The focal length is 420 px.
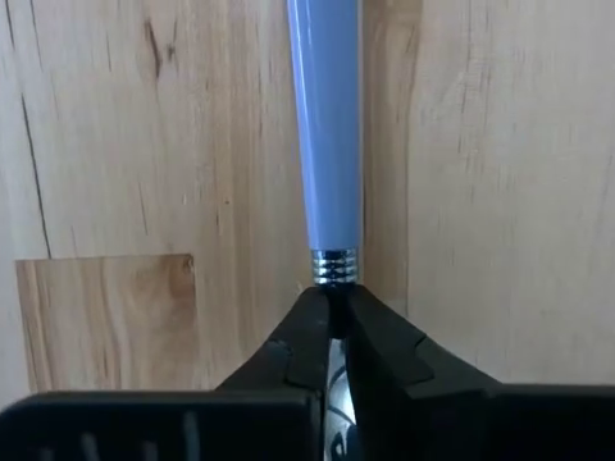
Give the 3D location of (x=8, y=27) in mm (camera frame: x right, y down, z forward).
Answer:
(-69, -47, 93)

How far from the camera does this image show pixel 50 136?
0.097 m

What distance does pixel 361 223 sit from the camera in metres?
0.104

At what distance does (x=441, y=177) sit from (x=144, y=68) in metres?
0.079

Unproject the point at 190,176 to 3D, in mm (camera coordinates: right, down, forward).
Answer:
(-29, -14, 102)

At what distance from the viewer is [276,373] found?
0.062 meters

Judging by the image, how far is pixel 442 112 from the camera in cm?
10.8

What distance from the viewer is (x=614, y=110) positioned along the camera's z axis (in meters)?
0.114

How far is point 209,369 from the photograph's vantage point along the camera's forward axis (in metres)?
0.109

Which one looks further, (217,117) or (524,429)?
(217,117)

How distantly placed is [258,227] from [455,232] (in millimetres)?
53

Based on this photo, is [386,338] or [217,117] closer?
[386,338]

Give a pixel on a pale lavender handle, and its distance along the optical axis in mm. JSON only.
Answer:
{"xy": [326, 128], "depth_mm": 95}

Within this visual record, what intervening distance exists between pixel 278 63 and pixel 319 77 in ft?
0.047

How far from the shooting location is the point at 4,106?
9.5cm

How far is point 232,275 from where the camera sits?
0.350 feet

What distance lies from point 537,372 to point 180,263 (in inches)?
4.15

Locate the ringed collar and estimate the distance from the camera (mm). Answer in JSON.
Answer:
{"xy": [332, 265], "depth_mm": 100}

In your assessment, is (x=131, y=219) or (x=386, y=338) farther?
(x=131, y=219)
